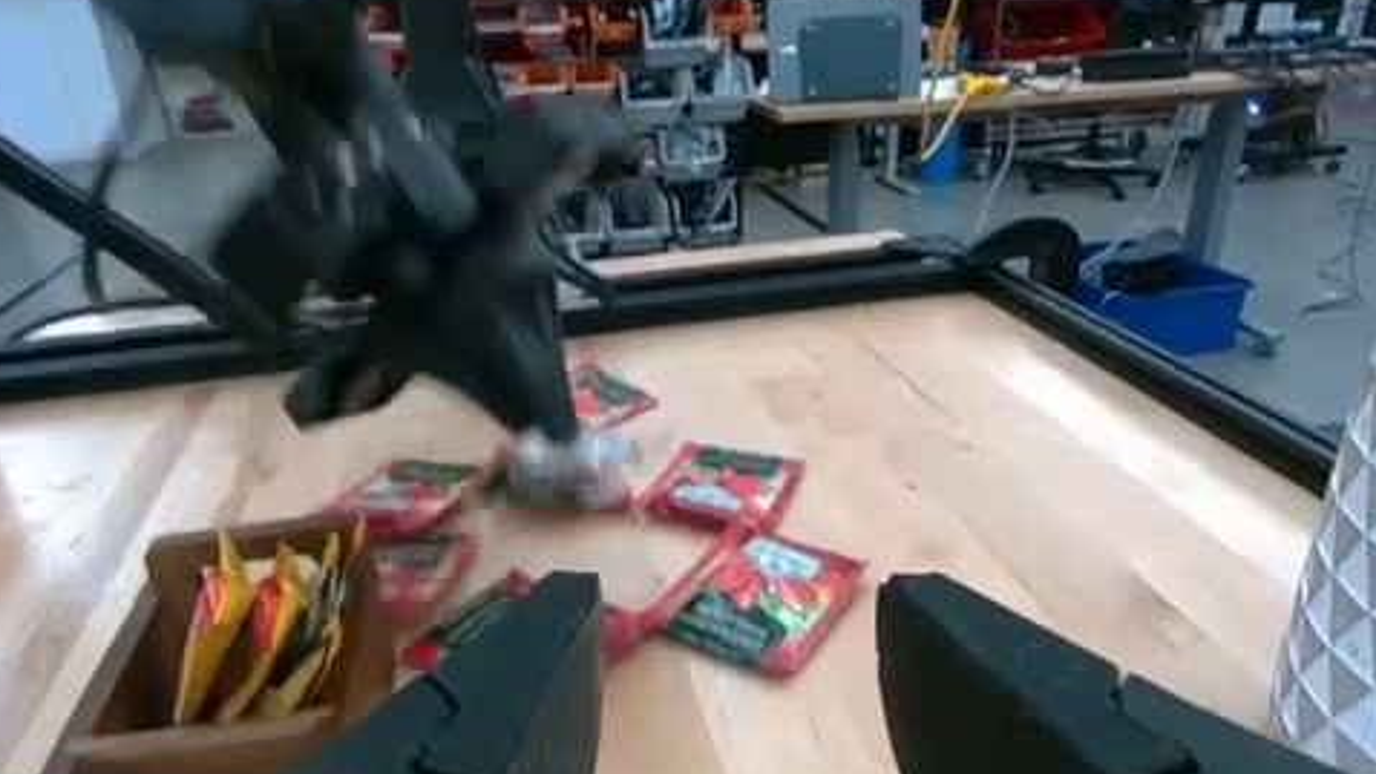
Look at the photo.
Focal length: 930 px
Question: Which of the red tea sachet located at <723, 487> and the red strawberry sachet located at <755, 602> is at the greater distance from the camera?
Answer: I'd go with the red tea sachet.

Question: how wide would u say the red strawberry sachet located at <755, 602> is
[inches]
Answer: Around 2.5 inches across.

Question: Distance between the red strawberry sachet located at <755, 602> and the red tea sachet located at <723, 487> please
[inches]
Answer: Roughly 3.7 inches.

